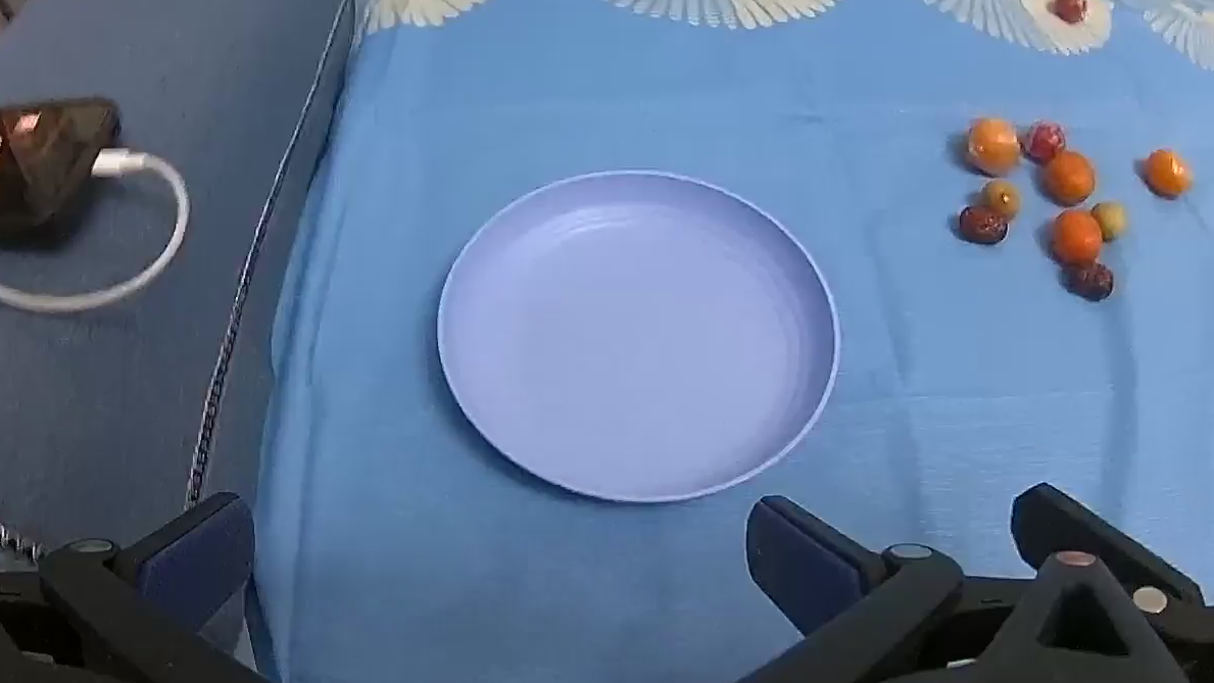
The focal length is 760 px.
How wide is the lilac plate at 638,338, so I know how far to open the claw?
20.0 centimeters
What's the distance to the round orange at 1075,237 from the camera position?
37.4 centimeters
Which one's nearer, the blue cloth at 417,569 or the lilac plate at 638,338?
The blue cloth
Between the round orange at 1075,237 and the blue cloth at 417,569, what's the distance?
42.9 centimeters
